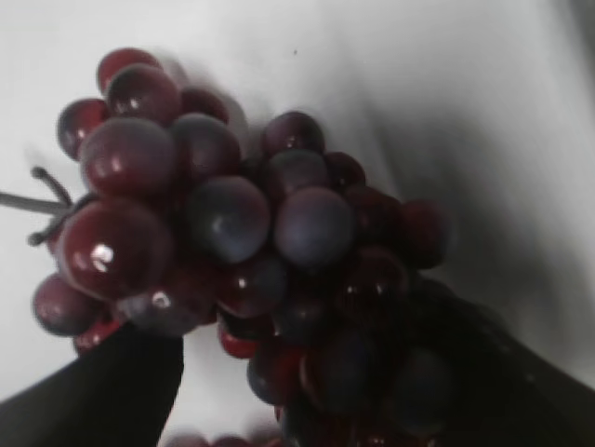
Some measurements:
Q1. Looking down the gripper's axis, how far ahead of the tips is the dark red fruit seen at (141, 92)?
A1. 15 millimeters from the fingertips.

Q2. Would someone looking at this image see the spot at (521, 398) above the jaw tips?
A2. No.

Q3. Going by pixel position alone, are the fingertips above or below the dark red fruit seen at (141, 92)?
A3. The fingertips appear below the dark red fruit seen at (141, 92) in the photo.

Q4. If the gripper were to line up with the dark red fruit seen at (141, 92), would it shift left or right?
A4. Left, that's it.

